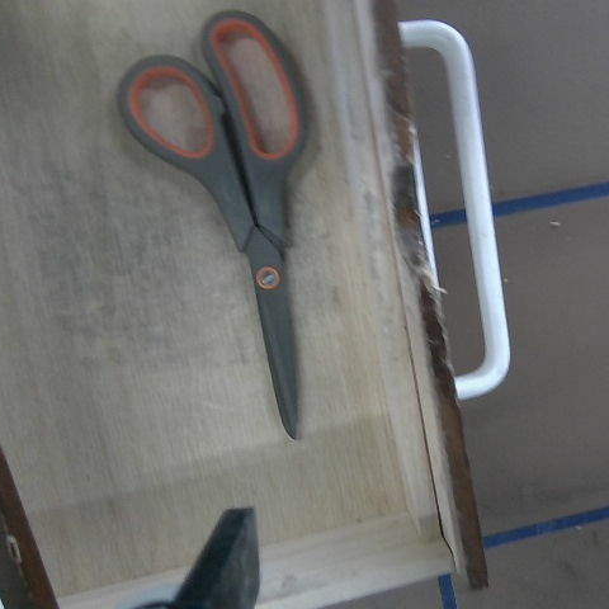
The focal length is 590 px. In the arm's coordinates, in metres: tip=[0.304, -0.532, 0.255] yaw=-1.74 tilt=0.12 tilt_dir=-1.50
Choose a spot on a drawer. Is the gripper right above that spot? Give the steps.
Drawer: pixel (124, 374)
Where the gripper would land: (383, 403)
Gap right in the image ≈ -0.122 m
Gap up in the image ≈ 0.020 m
Image right, in the arm's axes = (cos(yaw), sin(yaw)) = (cos(-1.74), sin(-1.74)) = (-0.168, -0.986)
Image up, in the arm's axes = (-sin(yaw), cos(yaw)) = (0.986, -0.168)
Move = gap right × image right + gap up × image up = -0.122 × (-0.168, -0.986) + 0.020 × (0.986, -0.168) = (0.040, 0.117) m
Target = tip + move = (0.304, -0.532) + (0.040, 0.117) = (0.344, -0.415) m
Distance to move = √(0.040² + 0.117²) = 0.124 m
Lined up (within 0.02 m)? 0.124 ≥ 0.02, so no
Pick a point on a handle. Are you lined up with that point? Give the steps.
Handle: pixel (420, 34)
Where the gripper would land: (383, 403)
Gap right in the image ≈ 0.015 m
Gap up in the image ≈ 0.164 m
Image right, in the arm's axes = (cos(yaw), sin(yaw)) = (cos(-1.74), sin(-1.74)) = (-0.168, -0.986)
Image up, in the arm's axes = (-sin(yaw), cos(yaw)) = (0.986, -0.168)
Move = gap right × image right + gap up × image up = 0.015 × (-0.168, -0.986) + 0.164 × (0.986, -0.168) = (0.159, -0.042) m
Target = tip + move = (0.304, -0.532) + (0.159, -0.042) = (0.463, -0.574) m
Distance to move = √(0.159² + (-0.042)²) = 0.164 m
Lined up (within 0.02 m)? 0.164 ≥ 0.02, so no
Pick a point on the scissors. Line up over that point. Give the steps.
Scissors: pixel (240, 149)
Where the gripper would land: (383, 403)
Gap right in the image ≈ -0.064 m
Gap up in the image ≈ 0.123 m
Image right, in the arm's axes = (cos(yaw), sin(yaw)) = (cos(-1.74), sin(-1.74)) = (-0.168, -0.986)
Image up, in the arm's axes = (-sin(yaw), cos(yaw)) = (0.986, -0.168)
Move = gap right × image right + gap up × image up = -0.064 × (-0.168, -0.986) + 0.123 × (0.986, -0.168) = (0.132, 0.042) m
Target = tip + move = (0.304, -0.532) + (0.132, 0.042) = (0.436, -0.490) m
Distance to move = √(0.132² + 0.042²) = 0.139 m
Lined up before moving (within 0.02 m)? 0.139 ≥ 0.02, so no
